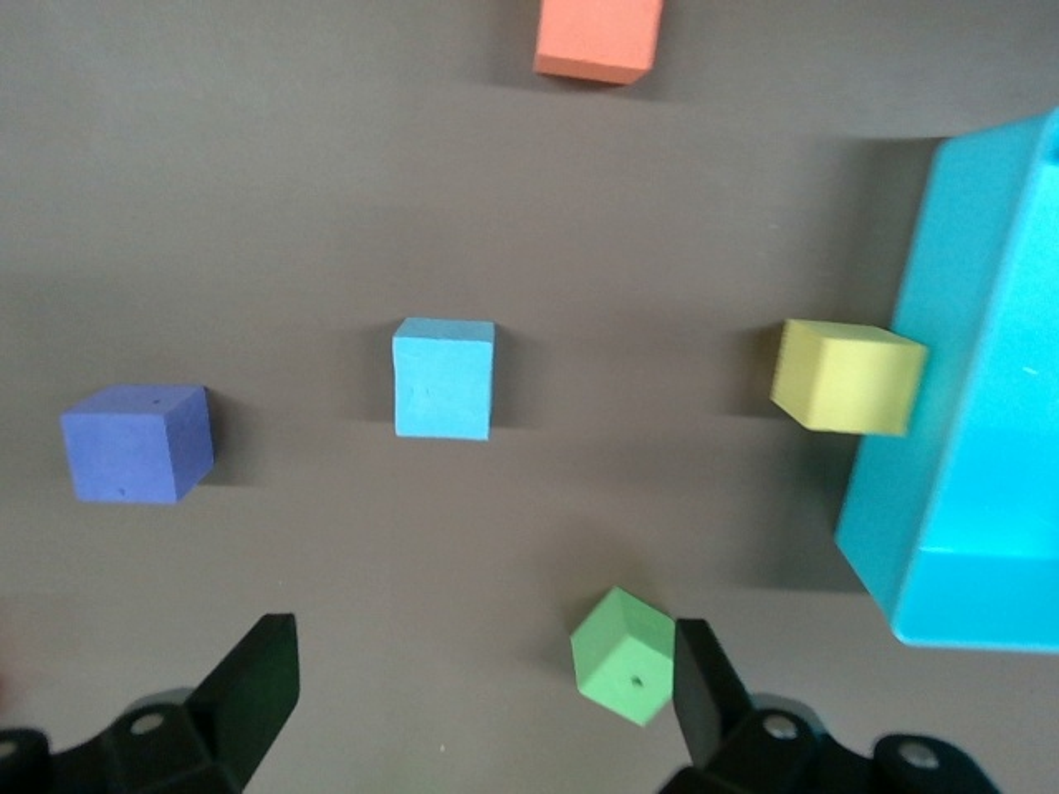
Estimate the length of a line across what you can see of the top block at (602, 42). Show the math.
True size ≈ 6.1 cm
Edges: (538, 42), (656, 42)
Size in pixels = 656 - 538 = 118 px
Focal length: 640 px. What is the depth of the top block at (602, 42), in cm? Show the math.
Distance = focal length * true size / size in pixels = 640 * 6.1 / 118 = 33.1 cm
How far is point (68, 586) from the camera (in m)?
0.49
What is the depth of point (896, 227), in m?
0.43
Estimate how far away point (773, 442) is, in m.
0.47
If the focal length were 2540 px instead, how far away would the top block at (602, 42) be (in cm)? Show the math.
Distance = focal length * true size / size in pixels = 2540 * 6.1 / 118 = 131.3 cm
